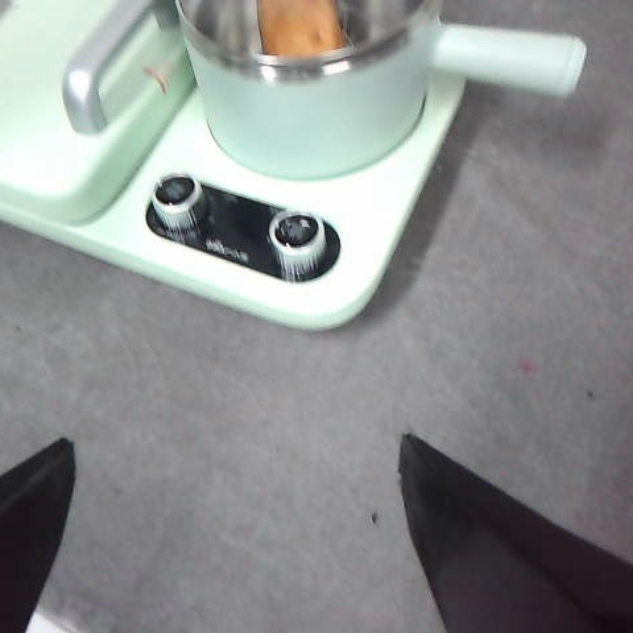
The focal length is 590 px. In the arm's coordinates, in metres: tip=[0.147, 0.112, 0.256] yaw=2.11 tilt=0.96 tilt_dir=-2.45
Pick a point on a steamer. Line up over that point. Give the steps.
Steamer: at (311, 111)
Where the gripper would land: (329, 607)
Gap right in the image: about 0.019 m (measured in the arm's xy plane; from this camera angle, the point appears left of the landing spot)
Gap up in the image: about 0.243 m
Image right, in the arm's axes = (cos(yaw), sin(yaw)) = (cos(2.11), sin(2.11)) = (-0.513, 0.858)
Image up, in the arm's axes = (-sin(yaw), cos(yaw)) = (-0.858, -0.513)
Move = gap right * image right + gap up * image up = 0.019 * (-0.513, 0.858) + 0.243 * (-0.858, -0.513) = (-0.218, -0.108) m
Target = tip + move = (0.147, 0.112) + (-0.218, -0.108) = (-0.071, 0.004) m
Length of the move = sqrt((-0.218)^2 + (-0.108)^2) = 0.243 m
Lined up to begin with (within 0.02 m)? 0.243 >= 0.02, so no
